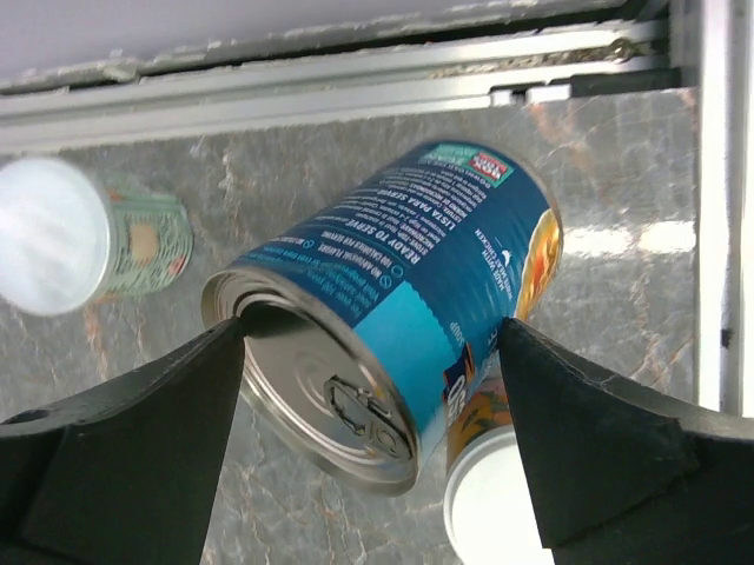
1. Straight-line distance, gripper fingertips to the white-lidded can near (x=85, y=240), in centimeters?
13.3
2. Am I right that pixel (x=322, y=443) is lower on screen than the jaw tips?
yes
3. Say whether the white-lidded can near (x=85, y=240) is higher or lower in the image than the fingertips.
higher
